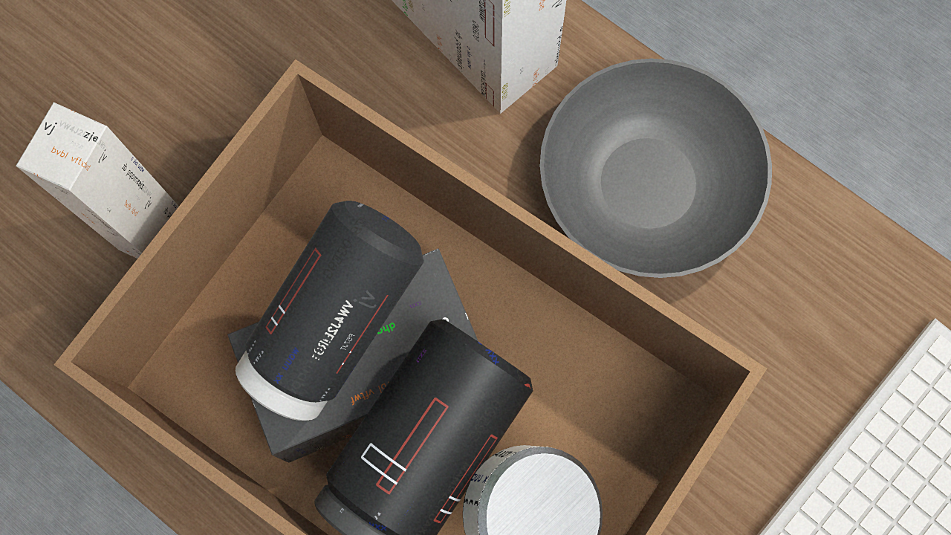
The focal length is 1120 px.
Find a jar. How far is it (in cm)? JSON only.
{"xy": [423, 437], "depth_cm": 69.0}
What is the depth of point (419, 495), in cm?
69.0
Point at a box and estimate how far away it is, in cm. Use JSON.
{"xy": [97, 179], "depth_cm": 70.5}
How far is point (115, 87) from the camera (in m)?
0.91
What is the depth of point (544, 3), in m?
0.77
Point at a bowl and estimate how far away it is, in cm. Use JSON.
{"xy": [656, 167], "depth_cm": 87.7}
